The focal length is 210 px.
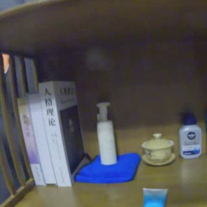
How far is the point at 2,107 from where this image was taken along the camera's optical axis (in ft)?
1.39

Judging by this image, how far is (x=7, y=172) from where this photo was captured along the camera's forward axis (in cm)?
38.6

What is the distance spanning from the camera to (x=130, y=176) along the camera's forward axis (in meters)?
0.44

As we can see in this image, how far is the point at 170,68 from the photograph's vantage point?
0.55 metres

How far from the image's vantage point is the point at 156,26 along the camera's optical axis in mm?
410

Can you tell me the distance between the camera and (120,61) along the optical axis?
0.57m

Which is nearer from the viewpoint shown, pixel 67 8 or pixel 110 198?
pixel 67 8

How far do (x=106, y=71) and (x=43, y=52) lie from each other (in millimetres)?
178

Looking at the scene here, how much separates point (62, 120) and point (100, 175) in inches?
6.52

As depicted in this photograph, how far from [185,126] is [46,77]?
410mm

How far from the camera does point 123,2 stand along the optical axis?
11.31 inches

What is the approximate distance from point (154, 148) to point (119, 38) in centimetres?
31.6

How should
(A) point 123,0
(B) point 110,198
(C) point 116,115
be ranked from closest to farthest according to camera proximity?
1. (A) point 123,0
2. (B) point 110,198
3. (C) point 116,115

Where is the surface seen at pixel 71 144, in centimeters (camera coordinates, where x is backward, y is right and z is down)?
(-49.3, -7.7, 10.9)

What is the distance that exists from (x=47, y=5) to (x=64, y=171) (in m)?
0.38

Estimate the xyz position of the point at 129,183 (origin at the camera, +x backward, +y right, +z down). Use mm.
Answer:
(-426, 54, 197)

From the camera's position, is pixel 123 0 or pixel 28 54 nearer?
pixel 123 0

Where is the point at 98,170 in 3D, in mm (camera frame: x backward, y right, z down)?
(-483, -13, 181)

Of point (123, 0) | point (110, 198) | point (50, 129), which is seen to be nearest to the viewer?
point (123, 0)

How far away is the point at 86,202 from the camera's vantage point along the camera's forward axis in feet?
1.19

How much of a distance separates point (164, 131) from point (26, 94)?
0.37m

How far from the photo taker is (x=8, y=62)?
0.45m

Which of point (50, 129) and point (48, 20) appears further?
point (50, 129)
